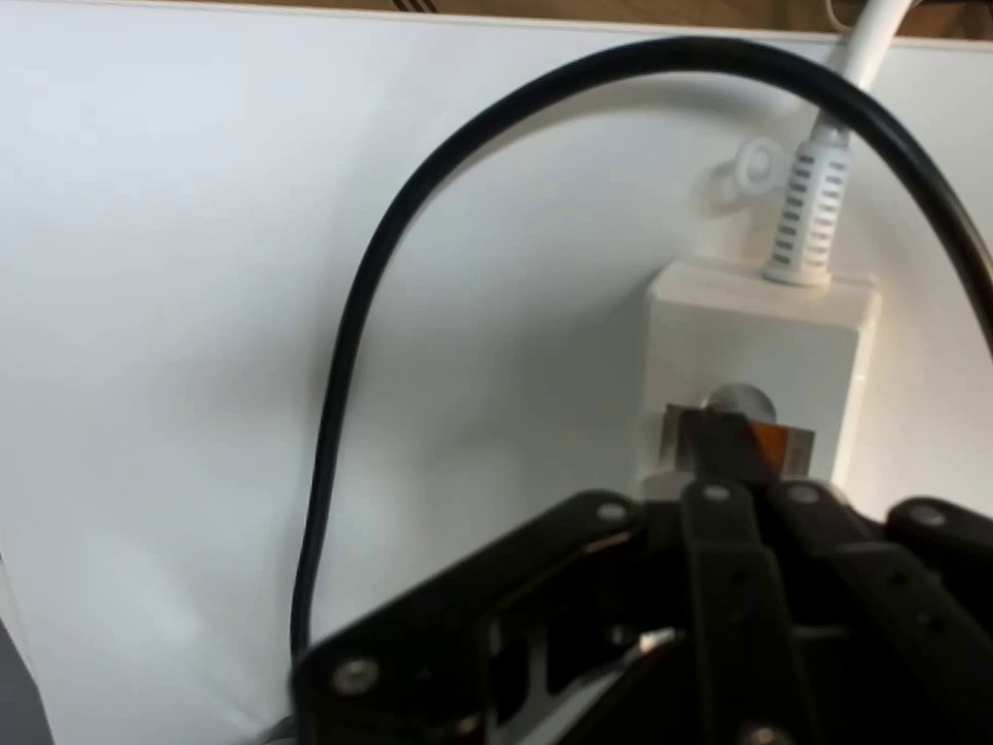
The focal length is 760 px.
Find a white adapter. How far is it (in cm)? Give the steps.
Pixel: (745, 329)
Opposite edges: (647, 343), (863, 385)
Size in pixels = √((863 − 647)² + (385 − 343)²) = 220 px
Actual size ≈ 4.9 cm
Distance = focal length × actual size ÷ size in pixels = 760 × 4.9 ÷ 220 = 16.9 cm
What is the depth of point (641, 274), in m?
0.201
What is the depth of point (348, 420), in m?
0.258
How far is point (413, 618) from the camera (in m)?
0.094
